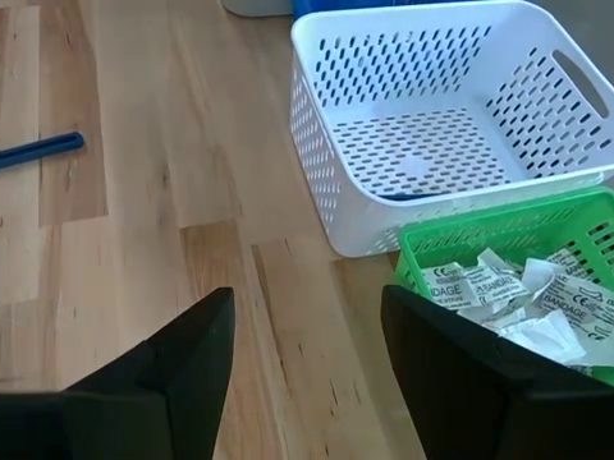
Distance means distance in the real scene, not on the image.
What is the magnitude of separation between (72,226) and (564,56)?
354 mm

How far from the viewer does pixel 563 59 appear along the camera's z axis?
0.30 m

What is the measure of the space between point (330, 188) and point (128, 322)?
0.472 feet

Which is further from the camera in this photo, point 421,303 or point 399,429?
point 399,429

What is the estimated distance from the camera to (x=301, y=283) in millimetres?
269

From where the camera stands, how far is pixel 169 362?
0.06 meters

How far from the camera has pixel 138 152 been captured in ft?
0.97

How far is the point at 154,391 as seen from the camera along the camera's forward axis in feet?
0.18

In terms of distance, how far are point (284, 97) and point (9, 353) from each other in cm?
26.5

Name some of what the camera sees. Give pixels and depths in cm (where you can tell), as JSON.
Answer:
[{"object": "white basket", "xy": [459, 116], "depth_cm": 36.3}, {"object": "green mesh basket", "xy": [574, 274]}]

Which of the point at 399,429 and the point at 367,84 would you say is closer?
the point at 399,429

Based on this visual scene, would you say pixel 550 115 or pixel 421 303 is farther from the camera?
pixel 550 115

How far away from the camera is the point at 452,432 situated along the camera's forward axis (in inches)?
2.96

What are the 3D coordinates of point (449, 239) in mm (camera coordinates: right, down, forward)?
(85, 6, 255)

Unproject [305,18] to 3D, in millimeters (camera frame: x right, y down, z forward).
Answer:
(-2, -133, 259)

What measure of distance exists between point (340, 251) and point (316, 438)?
0.11 metres

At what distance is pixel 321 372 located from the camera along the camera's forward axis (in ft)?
0.80

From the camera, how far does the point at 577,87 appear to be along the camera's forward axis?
294 millimetres
